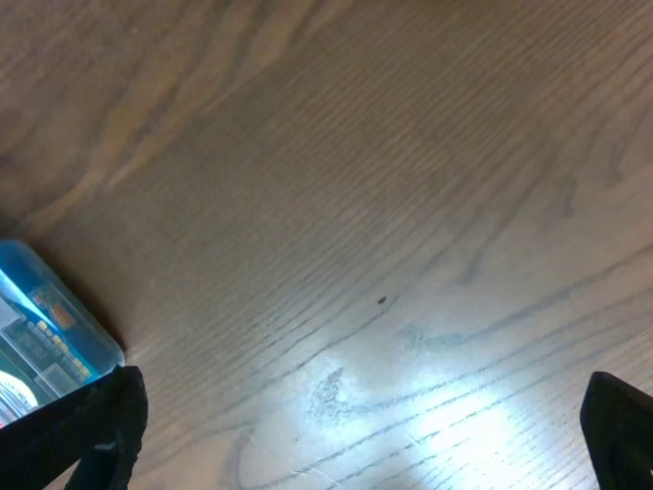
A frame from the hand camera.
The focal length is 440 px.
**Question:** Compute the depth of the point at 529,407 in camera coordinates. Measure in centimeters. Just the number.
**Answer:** 28.9

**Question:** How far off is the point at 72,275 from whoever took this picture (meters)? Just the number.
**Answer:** 0.297

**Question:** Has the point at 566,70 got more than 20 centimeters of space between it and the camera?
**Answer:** Yes

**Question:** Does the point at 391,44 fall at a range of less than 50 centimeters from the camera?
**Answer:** Yes

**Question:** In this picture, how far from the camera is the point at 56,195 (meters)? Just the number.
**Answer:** 0.288

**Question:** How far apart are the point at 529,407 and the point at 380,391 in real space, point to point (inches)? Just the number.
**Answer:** 4.1

